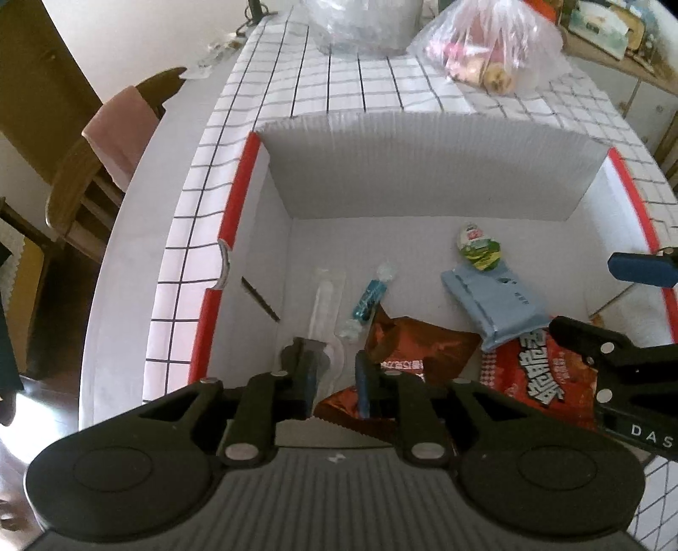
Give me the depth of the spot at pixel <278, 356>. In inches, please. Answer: Roughly 9.1 inches.
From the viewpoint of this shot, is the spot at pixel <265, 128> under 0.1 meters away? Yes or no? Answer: no
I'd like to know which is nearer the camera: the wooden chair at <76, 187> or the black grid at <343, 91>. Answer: The black grid is closer to the camera.
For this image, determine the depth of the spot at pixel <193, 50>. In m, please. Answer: Maybe 0.647 meters.
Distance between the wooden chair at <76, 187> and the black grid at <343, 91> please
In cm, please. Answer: Approximately 51.5 centimeters.
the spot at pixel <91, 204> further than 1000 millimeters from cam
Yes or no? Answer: no
